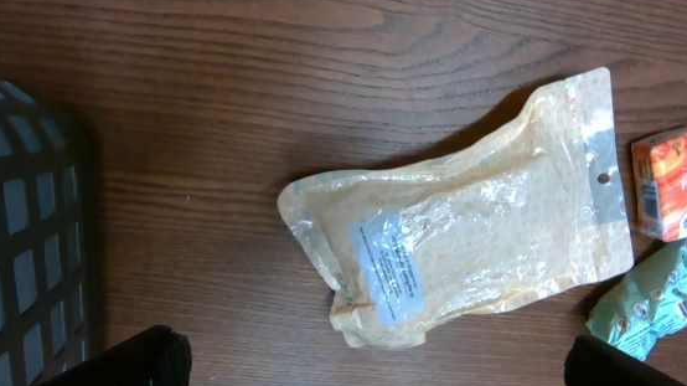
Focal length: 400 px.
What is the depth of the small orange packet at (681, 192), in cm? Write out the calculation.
Physical span: about 7.6 cm
Opposite edges: (676, 130), (685, 236)
Span in pixels = sqrt((685 - 676)^2 + (236 - 130)^2) = 106 px
Depth = focal length * physical span / span in pixels = 400 * 7.6 / 106 = 28.7 cm
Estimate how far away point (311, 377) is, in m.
0.316
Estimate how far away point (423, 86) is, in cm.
27.3
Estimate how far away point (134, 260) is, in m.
0.278
